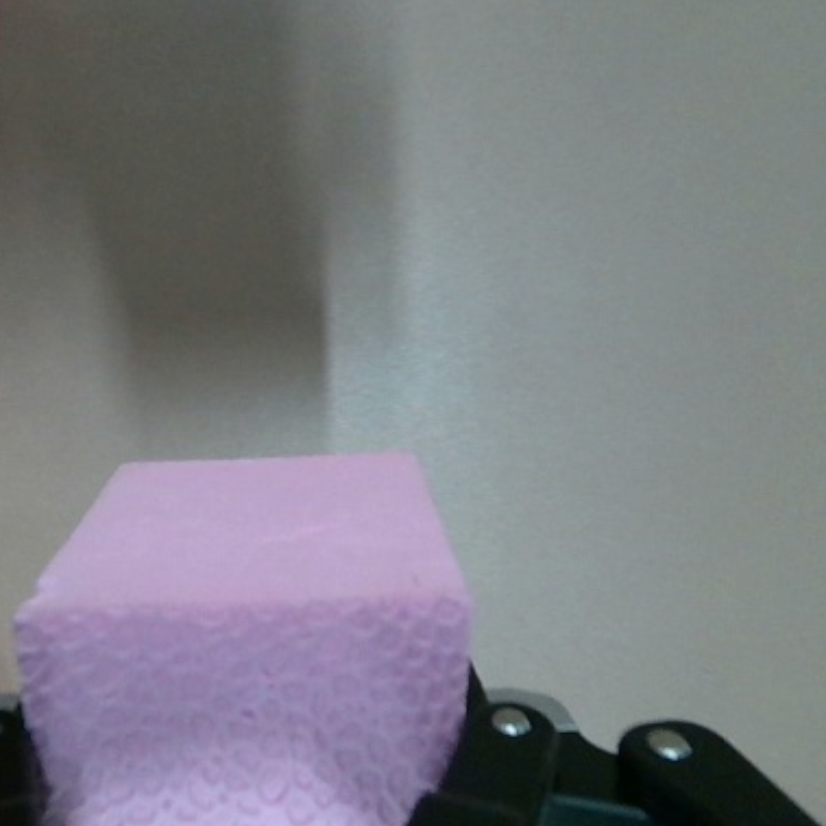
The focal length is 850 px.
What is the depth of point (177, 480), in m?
0.164
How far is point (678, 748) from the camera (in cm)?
10.3
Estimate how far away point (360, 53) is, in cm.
25.7
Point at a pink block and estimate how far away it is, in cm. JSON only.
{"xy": [243, 641], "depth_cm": 11.2}
